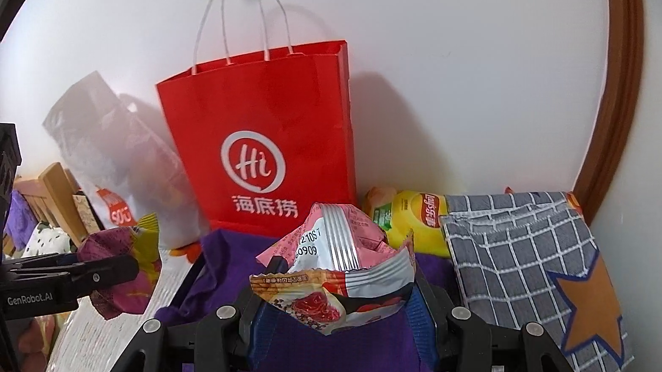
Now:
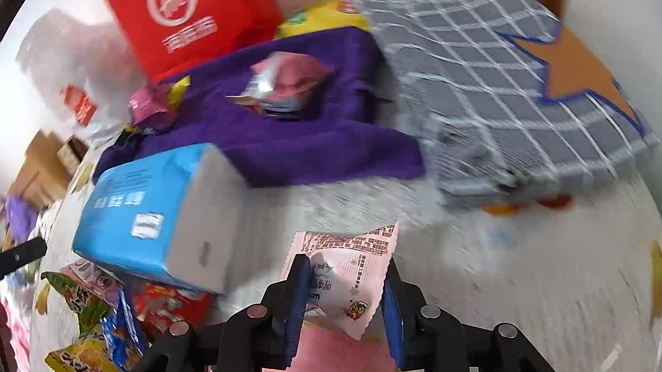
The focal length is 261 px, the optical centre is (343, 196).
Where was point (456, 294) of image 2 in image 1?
out of view
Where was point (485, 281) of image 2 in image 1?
out of view
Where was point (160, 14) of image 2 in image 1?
[234, 170]
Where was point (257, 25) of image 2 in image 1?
hidden
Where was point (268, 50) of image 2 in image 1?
hidden
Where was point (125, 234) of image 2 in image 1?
out of view
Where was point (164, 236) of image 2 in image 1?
out of view
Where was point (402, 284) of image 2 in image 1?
on the gripper
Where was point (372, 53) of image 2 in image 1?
hidden
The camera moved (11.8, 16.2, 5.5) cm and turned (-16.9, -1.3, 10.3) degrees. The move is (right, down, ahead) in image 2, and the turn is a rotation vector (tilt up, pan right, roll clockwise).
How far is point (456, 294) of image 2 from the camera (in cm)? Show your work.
Same point in image 1: out of view, so can't triangulate
Estimated depth ~ 12.2 cm
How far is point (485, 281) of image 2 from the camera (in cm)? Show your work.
Same point in image 1: out of view, so can't triangulate
Estimated depth ~ 12.2 cm
